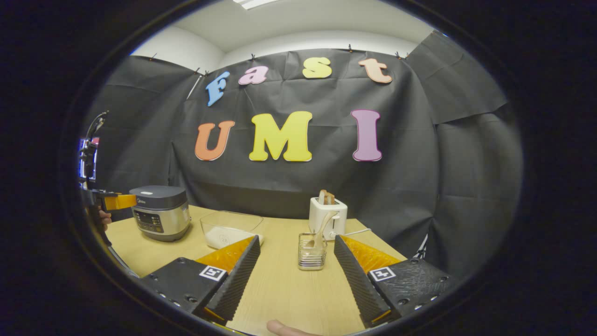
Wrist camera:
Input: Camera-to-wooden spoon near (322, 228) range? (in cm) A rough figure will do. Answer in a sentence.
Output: The estimated depth of the wooden spoon near (322, 228) from the camera is 41 centimetres.
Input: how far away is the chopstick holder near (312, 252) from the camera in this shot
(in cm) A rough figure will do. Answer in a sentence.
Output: Relative to the camera, the chopstick holder near (312, 252) sits at a depth of 36 centimetres.
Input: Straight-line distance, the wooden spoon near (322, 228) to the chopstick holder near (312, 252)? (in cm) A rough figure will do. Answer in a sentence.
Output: The chopstick holder near (312, 252) lies at a distance from the wooden spoon near (322, 228) of about 9 centimetres.
